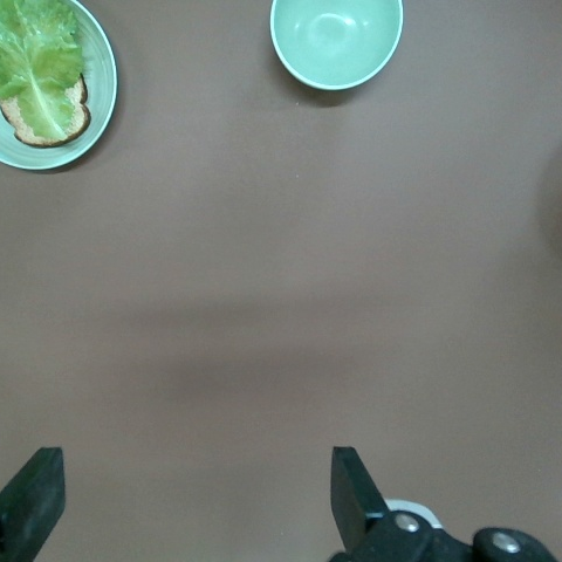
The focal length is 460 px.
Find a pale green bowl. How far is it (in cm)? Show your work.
Position in the image: (334, 43)
Opposite edges: (274, 45), (396, 45)
Size in pixels = 396 - 274 = 122 px
Physical size ≈ 12.7 cm
Distance from the camera = focal length * physical size / size in pixels = 460 * 12.7 / 122 = 47.9 cm
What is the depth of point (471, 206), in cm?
53.6
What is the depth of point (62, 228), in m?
0.562
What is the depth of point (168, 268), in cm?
56.5
